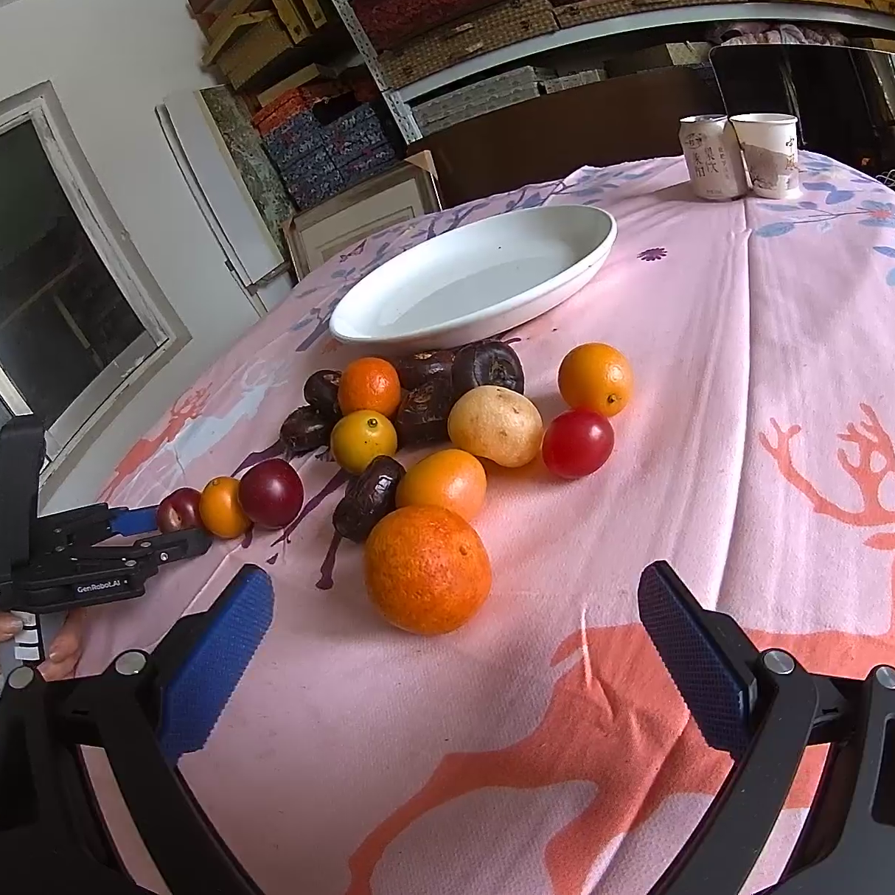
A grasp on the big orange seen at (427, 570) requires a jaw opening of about 42 mm.
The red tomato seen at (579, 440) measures 28 mm across.
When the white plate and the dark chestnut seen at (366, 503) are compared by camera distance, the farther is the white plate.
